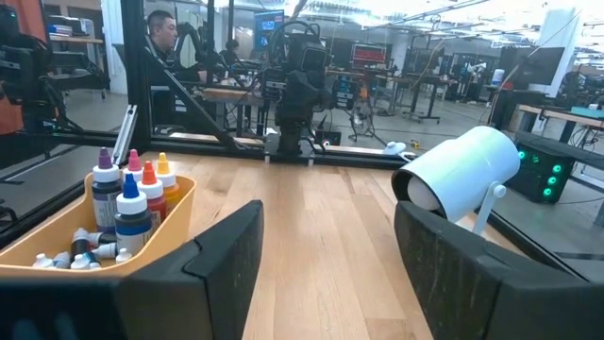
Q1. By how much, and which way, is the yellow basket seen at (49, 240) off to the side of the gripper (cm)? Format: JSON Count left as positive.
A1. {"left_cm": 28.1}

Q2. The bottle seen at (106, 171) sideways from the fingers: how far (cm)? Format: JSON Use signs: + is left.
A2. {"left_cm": 24.4}

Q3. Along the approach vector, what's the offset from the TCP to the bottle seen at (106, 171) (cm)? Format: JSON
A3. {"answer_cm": 24.0}

